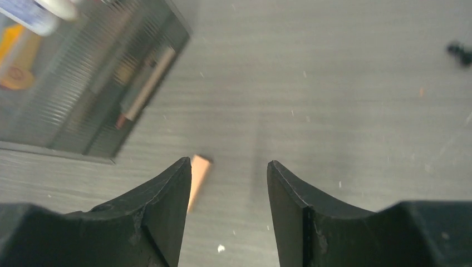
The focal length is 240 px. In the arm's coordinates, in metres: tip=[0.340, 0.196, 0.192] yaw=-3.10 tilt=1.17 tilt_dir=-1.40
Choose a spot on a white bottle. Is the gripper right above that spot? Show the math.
White bottle: at (30, 15)
Where the gripper would land: (269, 186)
Error right in the picture ≈ -0.270 m
Error up in the picture ≈ 0.205 m
Picture right, in the arm's axes = (cos(yaw), sin(yaw)) = (cos(-3.10), sin(-3.10)) = (-0.999, -0.042)
Picture up, in the arm's axes = (-sin(yaw), cos(yaw)) = (0.042, -0.999)
Move = error right × picture right + error up × picture up = -0.270 × (-0.999, -0.042) + 0.205 × (0.042, -0.999) = (0.278, -0.193) m
Target = tip + move = (0.340, 0.196) + (0.278, -0.193) = (0.618, 0.003) m
Length of the move = √(0.278² + (-0.193)²) = 0.338 m
Lined up (within 0.02 m)? 0.338 ≥ 0.02, so no
